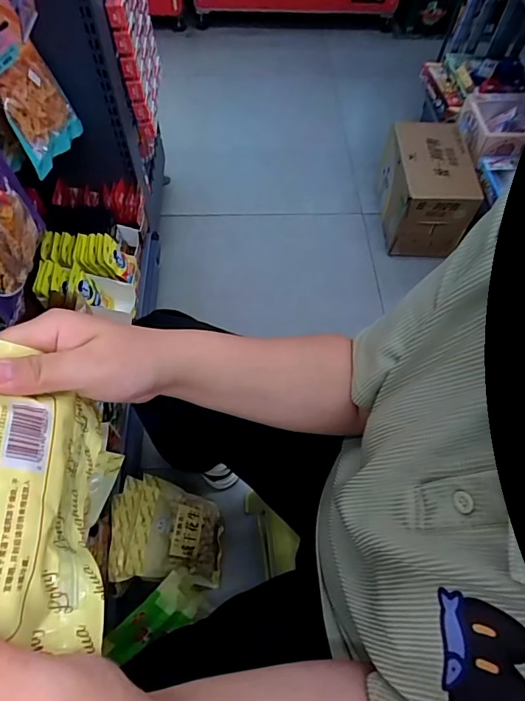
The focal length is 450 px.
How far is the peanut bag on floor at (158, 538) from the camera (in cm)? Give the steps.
Opposite edges: (110, 529), (223, 529)
Physical span ≈ 21.3 cm
Span in the image = 223 - 110 = 113 px
Distance = focal length * physical span / span in the image = 450 * 21.3 / 113 = 84.8 cm
